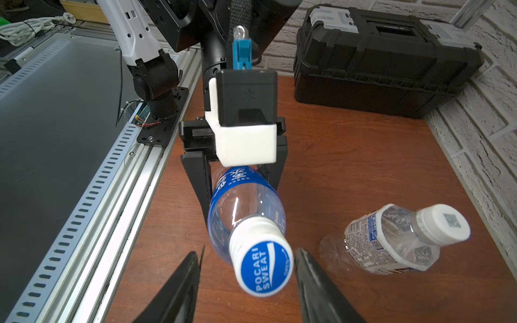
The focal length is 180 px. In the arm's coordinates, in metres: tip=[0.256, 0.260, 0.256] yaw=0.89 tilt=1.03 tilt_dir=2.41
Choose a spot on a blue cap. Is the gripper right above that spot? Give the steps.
Blue cap: pixel (264, 268)
Spot straight below the gripper: (250, 261)
Error right in the image: about 0.004 m
Error up in the image: about -0.003 m
Image right, in the arm's axes = (cos(yaw), sin(yaw)) = (cos(0.89), sin(0.89)) = (0.629, 0.777)
Image up, in the arm's axes = (-sin(yaw), cos(yaw)) = (-0.777, 0.629)
Move = error right * image right + error up * image up = 0.004 * (0.629, 0.777) + (-0.003) * (-0.777, 0.629) = (0.005, 0.001) m
New position = tip + move = (0.256, 0.260) + (0.005, 0.001) = (0.261, 0.261) m
Distance to move = sqrt(0.005^2 + 0.001^2) = 0.005 m
Lined up (within 0.02 m)? 0.005 < 0.02, so yes
